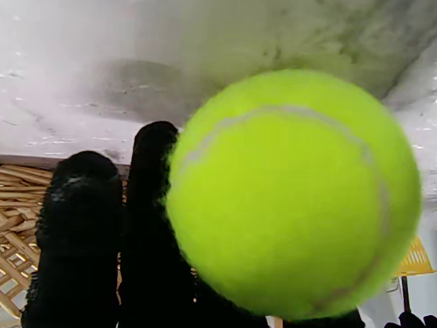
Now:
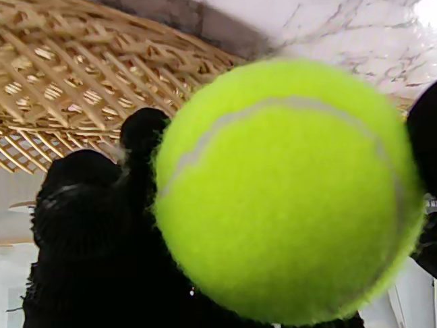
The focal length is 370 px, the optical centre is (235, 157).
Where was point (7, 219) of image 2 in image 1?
hidden
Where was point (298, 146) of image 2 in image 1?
moved
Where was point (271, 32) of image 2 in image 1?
hidden
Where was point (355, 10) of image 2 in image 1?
hidden
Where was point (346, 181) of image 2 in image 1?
moved
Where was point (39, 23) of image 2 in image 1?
hidden
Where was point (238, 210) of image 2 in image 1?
moved
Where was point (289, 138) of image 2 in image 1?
moved
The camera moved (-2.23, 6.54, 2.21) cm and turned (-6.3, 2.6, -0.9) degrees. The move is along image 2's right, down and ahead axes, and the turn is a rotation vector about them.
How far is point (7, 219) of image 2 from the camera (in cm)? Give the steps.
In image 1: hidden, so can't triangulate
Depth ≈ 59.2 cm
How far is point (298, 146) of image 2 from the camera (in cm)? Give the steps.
In image 1: it moved, so can't triangulate
Depth ≈ 7.7 cm
